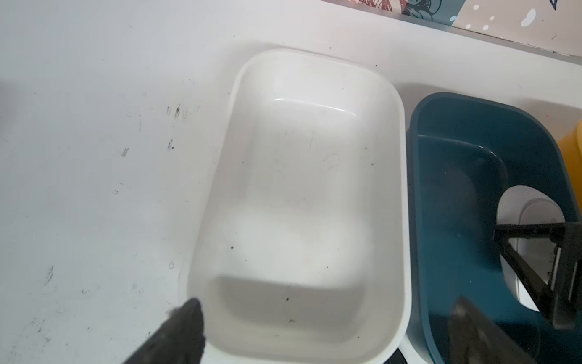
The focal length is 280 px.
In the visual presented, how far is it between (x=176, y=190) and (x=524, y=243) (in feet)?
1.025

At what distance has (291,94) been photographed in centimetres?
31.5

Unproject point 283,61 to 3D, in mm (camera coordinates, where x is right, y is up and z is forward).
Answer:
(-7, 115, 281)

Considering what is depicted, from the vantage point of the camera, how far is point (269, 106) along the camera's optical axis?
0.317m

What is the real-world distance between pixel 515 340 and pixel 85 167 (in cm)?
43.1

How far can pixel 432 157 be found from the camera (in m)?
0.313

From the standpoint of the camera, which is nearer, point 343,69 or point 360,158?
point 343,69

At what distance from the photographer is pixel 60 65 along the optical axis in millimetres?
323

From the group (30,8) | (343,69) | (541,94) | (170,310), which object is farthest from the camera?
(541,94)

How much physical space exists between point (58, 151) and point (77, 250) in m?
0.093

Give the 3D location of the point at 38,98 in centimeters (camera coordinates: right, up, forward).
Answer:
(-25.0, 8.1, 30.9)

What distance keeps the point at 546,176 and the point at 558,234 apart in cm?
13.2

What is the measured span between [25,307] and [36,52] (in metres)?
0.241

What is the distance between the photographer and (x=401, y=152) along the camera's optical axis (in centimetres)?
24.4

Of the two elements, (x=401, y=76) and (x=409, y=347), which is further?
(x=401, y=76)

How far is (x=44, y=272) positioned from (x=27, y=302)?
2.1 cm

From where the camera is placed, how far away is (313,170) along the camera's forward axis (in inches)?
11.85

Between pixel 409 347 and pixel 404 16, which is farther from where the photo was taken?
pixel 404 16

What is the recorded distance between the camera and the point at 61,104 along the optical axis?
1.014ft

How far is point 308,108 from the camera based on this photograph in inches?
12.68

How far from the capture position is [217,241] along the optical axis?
0.889ft

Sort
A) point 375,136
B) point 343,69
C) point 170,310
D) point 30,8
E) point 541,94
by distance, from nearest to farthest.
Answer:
1. point 170,310
2. point 343,69
3. point 375,136
4. point 30,8
5. point 541,94

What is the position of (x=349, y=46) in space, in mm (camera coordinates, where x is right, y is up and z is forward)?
(82, 176, 367)
